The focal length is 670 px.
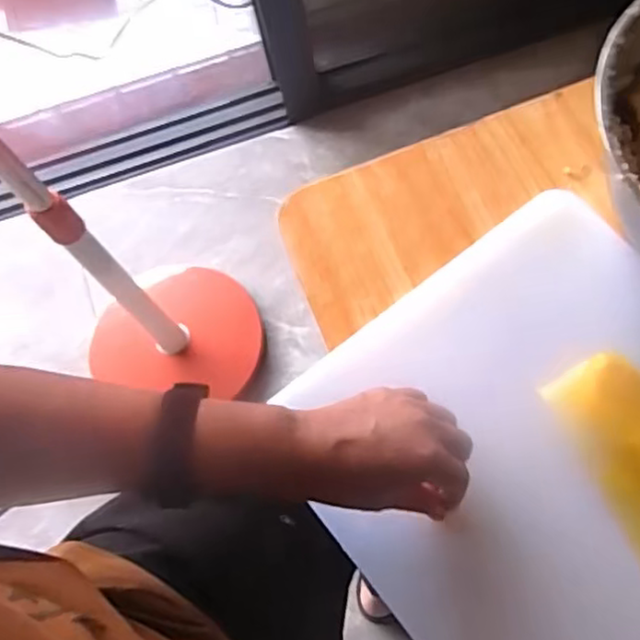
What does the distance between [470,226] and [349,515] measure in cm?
25.6

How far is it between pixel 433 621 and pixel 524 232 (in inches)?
11.89

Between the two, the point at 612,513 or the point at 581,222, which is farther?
the point at 581,222

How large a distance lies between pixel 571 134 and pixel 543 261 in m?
0.135

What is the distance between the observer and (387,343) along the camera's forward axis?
1.668 feet

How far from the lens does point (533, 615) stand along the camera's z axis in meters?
0.430

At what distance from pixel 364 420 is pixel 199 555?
21.6cm

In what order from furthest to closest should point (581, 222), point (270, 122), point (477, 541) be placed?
1. point (270, 122)
2. point (581, 222)
3. point (477, 541)

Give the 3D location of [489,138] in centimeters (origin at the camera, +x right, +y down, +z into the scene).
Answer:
(15.0, -15.6, 58.0)

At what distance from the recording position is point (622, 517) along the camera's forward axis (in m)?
0.432

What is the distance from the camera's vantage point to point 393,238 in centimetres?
55.8

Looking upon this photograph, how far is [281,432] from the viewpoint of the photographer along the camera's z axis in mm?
403

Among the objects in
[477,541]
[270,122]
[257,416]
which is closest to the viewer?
[257,416]

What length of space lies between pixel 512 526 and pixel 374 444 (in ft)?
0.449

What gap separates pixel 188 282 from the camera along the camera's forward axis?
3.664 ft

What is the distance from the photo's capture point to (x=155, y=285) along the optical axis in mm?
1117

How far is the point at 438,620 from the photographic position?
44.1 centimetres

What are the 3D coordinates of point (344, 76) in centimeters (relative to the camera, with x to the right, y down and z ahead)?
(5.4, -43.9, 126.2)

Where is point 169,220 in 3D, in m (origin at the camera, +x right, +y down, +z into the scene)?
(-0.250, -0.167, 1.222)

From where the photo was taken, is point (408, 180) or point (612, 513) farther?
point (408, 180)

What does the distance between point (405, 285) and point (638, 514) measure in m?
0.246

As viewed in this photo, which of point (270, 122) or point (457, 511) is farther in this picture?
point (270, 122)

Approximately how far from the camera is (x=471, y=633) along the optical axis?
1.421 ft
